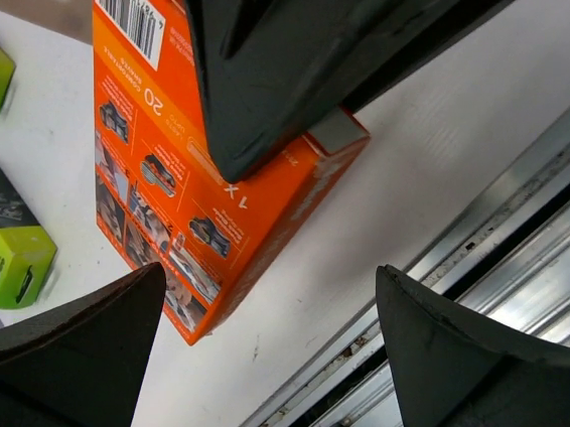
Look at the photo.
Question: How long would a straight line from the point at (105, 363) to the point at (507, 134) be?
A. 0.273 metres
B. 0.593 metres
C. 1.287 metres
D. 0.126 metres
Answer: A. 0.273 metres

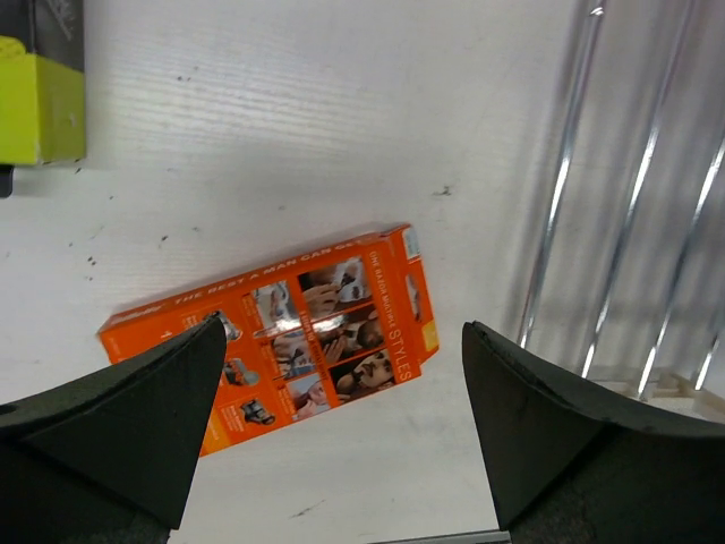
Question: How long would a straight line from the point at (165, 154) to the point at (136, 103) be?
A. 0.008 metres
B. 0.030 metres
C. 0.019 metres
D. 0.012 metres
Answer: B. 0.030 metres

